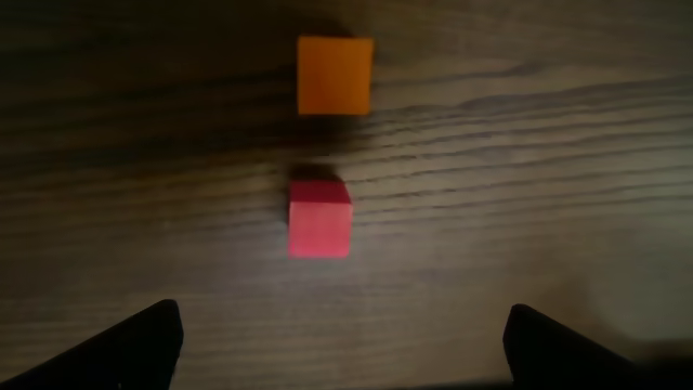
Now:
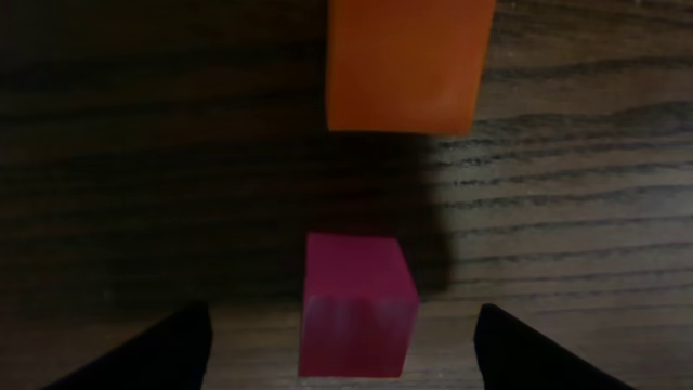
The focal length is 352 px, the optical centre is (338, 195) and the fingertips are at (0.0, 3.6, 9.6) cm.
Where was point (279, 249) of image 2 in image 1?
[273, 189]
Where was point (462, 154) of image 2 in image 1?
[378, 128]
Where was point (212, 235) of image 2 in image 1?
[233, 182]
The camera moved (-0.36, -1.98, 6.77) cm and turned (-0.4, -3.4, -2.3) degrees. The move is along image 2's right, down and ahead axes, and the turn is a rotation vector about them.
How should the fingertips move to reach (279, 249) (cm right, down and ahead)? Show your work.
Same point in image 1: (273, 189)
Lens distortion: small
Corrected for the turn = (273, 189) rotated by (0.4, 3.4, 2.3) degrees = (295, 184)
Parallax in y = 184 − 249 = -65 px
Pixels from centre = 184 − 195 = -11 px
Depth = (focal length × move down − pixels from centre × move ahead) / parallax = (352 × (-1.98) − (-11) × 6.77) / (-65) = (-696.96 − (-74.47)) / (-65) = -622.49 / (-65) = 9.6 cm
Right of the camera = (x − centre x) × depth / focal length = (279 − 338) × 9.6 / 352 = -1.6 cm
Down from the camera = (y − centre y) × depth / focal length = (249 − 195) × 9.6 / 352 = 1.5 cm
Offset = (right, down, depth) − fingertips = (-1.6, 1.5, 9.6) − (0.0, 3.6, 9.6) = (-1.6, -2.1, 0.0) cm
Between the fingers? no
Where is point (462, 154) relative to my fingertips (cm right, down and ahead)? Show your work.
Same point in image 1: (378, 128)
Lens distortion: small
Corrected for the turn = (378, 128) rotated by (0.4, 3.4, 2.3) degrees = (402, 127)
Parallax in x = 402 − 462 = -60 px
Pixels from centre = 402 − 338 = 64 px
Depth = (focal length × move right − pixels from centre × move ahead) / parallax = (352 × (-0.36) − 64 × 6.77) / (-60) = (-126.72 − 433.28) / (-60) = -560 / (-60) = 9.3 cm
Right of the camera = (x − centre x) × depth / focal length = (462 − 338) × 9.3 / 352 = 3.3 cm
Down from the camera = (y − centre y) × depth / focal length = (154 − 195) × 9.3 / 352 = -1.1 cm
Offset = (right, down, depth) − fingertips = (3.3, -1.1, 9.3) − (0.0, 3.6, 9.6) = (3.3, -4.7, -0.3) cm
Between the fingers? no
